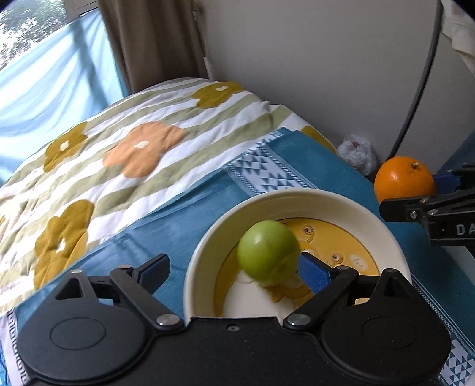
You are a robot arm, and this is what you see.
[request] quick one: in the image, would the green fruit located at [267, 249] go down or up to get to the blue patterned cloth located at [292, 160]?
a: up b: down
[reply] a: up
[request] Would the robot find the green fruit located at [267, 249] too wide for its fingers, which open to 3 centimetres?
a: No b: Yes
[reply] b: Yes
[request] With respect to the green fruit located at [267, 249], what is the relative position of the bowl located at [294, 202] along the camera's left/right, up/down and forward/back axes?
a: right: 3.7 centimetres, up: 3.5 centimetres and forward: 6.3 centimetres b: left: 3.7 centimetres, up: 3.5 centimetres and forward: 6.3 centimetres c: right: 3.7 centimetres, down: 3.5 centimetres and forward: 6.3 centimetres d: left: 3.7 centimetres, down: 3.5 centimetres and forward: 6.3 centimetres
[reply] a: right: 3.7 centimetres, up: 3.5 centimetres and forward: 6.3 centimetres
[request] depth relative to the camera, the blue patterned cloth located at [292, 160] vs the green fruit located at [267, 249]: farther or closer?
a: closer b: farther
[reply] b: farther
